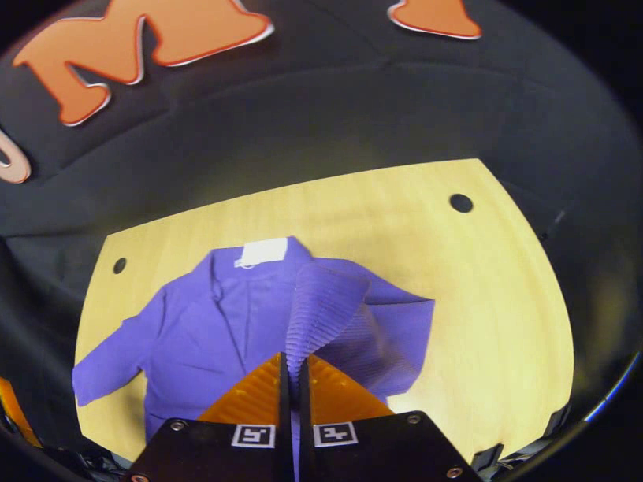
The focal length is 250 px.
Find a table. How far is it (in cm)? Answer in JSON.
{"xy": [489, 307], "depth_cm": 30.0}
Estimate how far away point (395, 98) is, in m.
0.307
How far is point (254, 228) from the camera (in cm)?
53.2
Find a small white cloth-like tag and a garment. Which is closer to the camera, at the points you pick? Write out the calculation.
Small white cloth-like tag: pixel (262, 252), depth ≈ 47.5 cm
Garment: pixel (204, 339), depth ≈ 38.8 cm
Comparison: 38.8 < 47.5
Closer to the camera: garment
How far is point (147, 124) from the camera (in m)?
0.315
